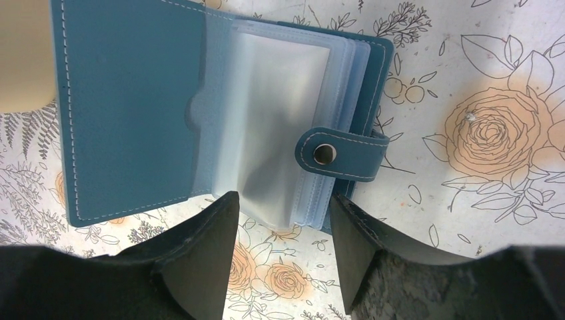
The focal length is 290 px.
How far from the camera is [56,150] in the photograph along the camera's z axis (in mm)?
227

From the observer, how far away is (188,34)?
5.22 inches

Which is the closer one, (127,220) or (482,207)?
(482,207)

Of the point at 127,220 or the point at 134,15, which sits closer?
the point at 134,15

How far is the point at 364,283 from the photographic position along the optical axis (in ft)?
0.275

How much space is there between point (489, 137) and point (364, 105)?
2.27 inches

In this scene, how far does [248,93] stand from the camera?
14.2 cm

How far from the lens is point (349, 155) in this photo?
0.123 meters

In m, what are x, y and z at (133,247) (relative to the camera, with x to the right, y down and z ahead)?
(-0.042, 0.023, 0.079)

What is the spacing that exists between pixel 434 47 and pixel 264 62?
0.077 meters

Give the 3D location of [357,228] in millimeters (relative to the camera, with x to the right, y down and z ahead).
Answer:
(24, 21, 94)

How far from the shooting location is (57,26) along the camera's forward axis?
101 millimetres

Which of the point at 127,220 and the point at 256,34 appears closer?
the point at 256,34

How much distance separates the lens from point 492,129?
12.7 centimetres

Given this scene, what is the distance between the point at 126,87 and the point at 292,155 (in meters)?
0.078

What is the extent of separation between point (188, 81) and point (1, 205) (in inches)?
10.69

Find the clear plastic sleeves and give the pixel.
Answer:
(280, 133)

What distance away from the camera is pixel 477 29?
12.0cm
